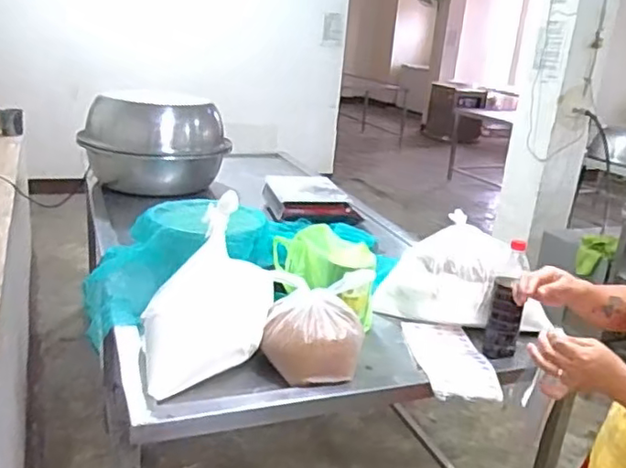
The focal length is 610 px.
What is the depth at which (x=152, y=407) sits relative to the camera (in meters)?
1.093

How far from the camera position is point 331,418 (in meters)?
2.410

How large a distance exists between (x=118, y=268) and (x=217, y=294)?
0.467m

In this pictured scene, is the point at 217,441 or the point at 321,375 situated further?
the point at 217,441

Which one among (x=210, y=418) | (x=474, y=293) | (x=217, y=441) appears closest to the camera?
(x=210, y=418)

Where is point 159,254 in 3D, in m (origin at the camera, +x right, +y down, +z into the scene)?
(-0.399, 0.054, 1.585)

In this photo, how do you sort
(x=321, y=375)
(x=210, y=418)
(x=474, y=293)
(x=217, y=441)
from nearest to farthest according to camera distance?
(x=210, y=418) → (x=321, y=375) → (x=474, y=293) → (x=217, y=441)

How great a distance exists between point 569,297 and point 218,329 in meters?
0.664

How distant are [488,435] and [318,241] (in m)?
1.362

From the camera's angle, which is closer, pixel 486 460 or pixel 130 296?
pixel 130 296

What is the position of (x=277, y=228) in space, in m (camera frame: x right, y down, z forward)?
(-0.113, -0.016, 1.961)

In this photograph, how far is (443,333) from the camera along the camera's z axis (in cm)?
149.7

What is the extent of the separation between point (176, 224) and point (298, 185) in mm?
812

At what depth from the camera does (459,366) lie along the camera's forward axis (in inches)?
51.83

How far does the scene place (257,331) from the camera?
4.107ft

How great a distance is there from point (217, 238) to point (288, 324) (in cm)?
23.1

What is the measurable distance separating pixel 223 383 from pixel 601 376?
0.692m

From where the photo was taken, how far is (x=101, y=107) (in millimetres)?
2336

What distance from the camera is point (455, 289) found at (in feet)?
4.802

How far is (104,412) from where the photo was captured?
7.004ft

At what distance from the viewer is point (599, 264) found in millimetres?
2592

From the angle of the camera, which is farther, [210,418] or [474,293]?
[474,293]

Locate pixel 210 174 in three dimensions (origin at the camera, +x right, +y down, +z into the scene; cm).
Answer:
(-41.3, -24.2, 246.5)
